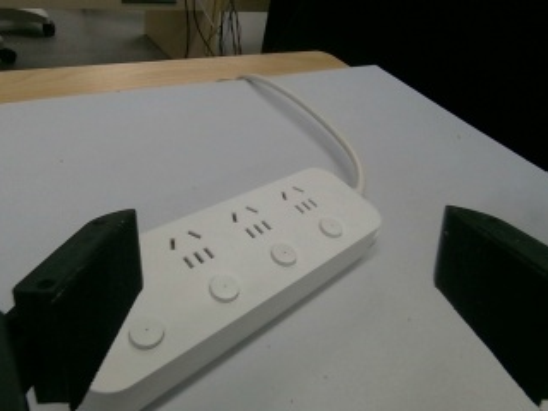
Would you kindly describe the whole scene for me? A white power strip with several sockets and round buttons lies on a pale tabletop, with its cable trailing off towards the back. Two dark gripper fingers reach in from the left and right edges. A wooden edge or surface runs behind the tabletop, and some loose cables hang in the background.
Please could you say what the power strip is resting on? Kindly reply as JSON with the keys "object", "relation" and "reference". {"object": "power strip", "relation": "on", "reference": "pale tabletop"}
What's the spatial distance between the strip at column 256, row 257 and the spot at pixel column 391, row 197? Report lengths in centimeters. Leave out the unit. 17.2
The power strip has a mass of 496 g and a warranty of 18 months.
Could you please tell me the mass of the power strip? The power strip has a mass of 496 g.
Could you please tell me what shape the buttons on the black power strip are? The power strip is actually white, and its buttons are round.
